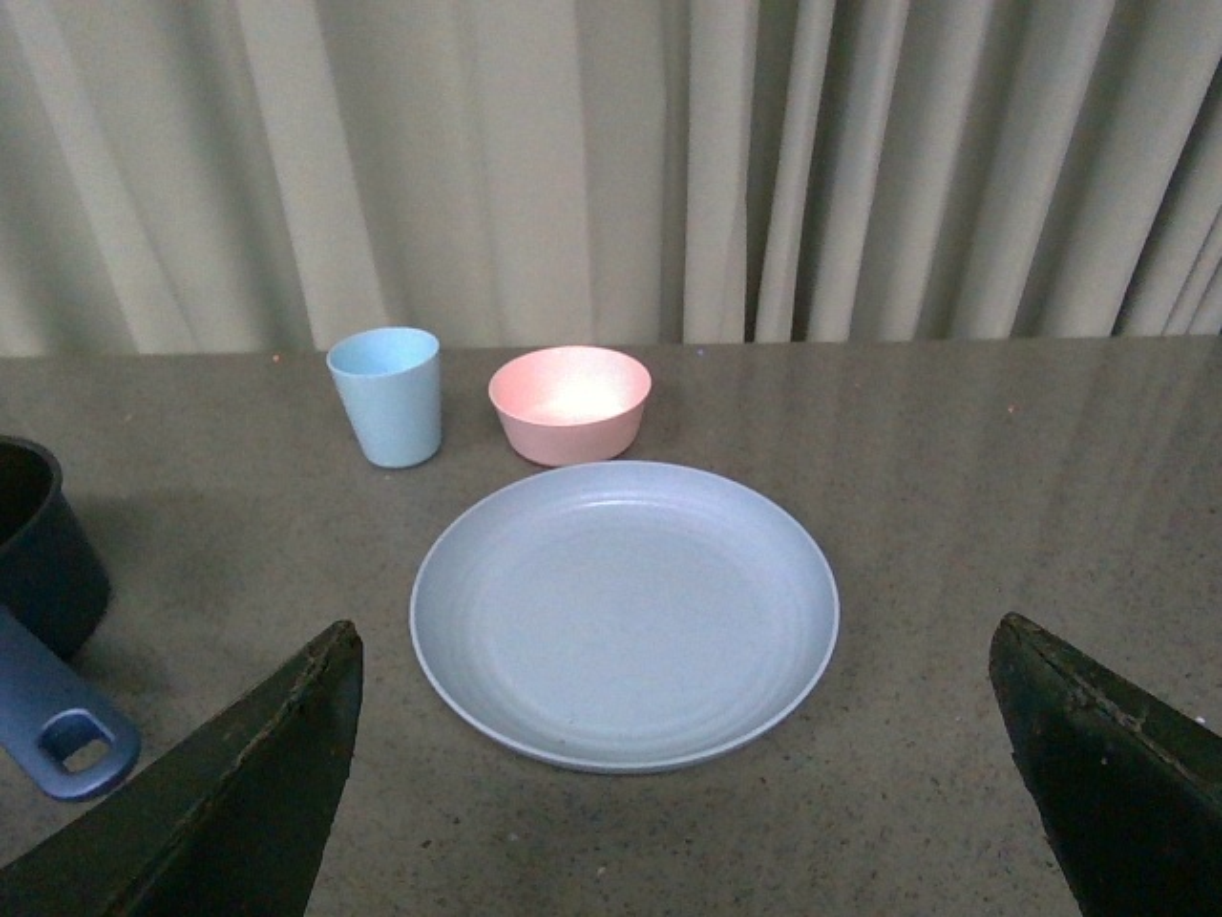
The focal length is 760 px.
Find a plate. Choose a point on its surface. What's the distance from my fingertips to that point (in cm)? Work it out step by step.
Where the fingertips would meet: at (671, 637), depth ≈ 10.0 cm
Plate: at (621, 616), depth ≈ 41.6 cm
Ahead = object depth − fingertip depth = 41.6 − 10.0 = 31.6 cm
Right of the fingertips ≈ -0.2 cm
Down from the fingertips ≈ 5.9 cm
Distance = √(ahead² + right² + down²) = √(31.6² + (-0.2)² + 5.9²) = 32.1 cm
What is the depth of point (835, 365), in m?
0.680
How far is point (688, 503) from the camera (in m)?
0.484
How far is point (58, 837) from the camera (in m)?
0.064
